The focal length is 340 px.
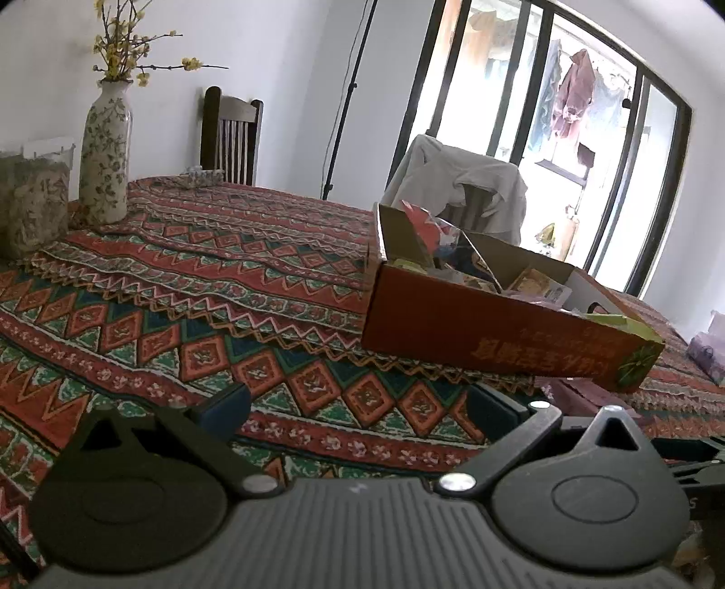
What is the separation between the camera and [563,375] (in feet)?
0.871

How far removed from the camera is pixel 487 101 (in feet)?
5.918

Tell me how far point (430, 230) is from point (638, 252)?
9.763ft

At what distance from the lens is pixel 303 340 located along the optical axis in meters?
0.248

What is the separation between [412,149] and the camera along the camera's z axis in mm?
1178

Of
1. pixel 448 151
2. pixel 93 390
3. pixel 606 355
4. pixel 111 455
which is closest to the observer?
pixel 111 455

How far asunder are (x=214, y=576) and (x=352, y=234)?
0.514 meters

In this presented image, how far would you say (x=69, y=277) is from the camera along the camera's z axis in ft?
0.746

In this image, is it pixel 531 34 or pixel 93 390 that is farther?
pixel 531 34

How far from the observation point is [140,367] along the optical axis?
176 millimetres

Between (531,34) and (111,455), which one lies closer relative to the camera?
(111,455)

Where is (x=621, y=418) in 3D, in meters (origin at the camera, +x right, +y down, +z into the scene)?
(0.076, 0.034, 0.072)

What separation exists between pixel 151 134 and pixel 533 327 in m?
0.748

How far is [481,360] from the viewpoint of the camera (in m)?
0.258

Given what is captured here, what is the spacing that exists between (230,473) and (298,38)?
1.693 m

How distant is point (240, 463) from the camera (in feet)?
0.214

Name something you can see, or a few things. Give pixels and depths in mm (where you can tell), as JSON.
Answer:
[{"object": "purple bag", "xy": [707, 353]}, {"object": "floral vase", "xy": [105, 154], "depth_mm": 305}, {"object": "clear jar", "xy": [34, 199]}]

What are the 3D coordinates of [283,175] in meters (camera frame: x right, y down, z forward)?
(-0.419, -0.696, 1.738)
